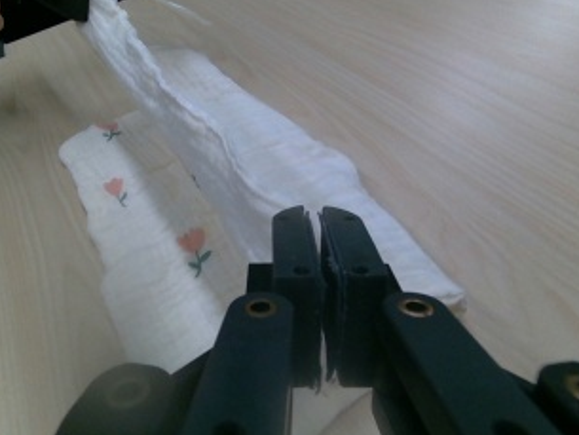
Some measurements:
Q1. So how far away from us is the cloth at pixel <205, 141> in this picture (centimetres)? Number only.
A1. 17.0

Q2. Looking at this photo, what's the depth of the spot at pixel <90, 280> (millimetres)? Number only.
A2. 226

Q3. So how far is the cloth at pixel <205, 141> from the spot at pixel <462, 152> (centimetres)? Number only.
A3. 16.5

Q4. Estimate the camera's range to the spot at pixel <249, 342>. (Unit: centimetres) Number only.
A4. 6.1

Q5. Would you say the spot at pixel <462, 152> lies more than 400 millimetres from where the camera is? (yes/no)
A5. no

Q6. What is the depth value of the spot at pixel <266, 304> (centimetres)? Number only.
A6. 7.1

